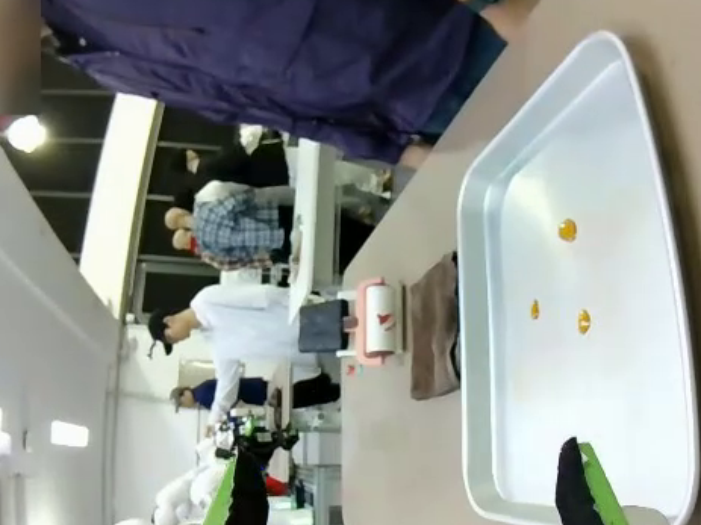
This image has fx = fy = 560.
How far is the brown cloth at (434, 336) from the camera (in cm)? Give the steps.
Real span ~ 16.4 cm
Edge pixels: (433, 267), (435, 397)
Span in the image = sqrt((435 - 433)**2 + (397 - 267)**2) = 130 px
Depth = focal length * real span / span in the image = 560 * 16.4 / 130 = 70.6 cm
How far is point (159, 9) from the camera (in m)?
0.594
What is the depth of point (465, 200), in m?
0.591
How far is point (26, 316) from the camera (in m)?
3.168
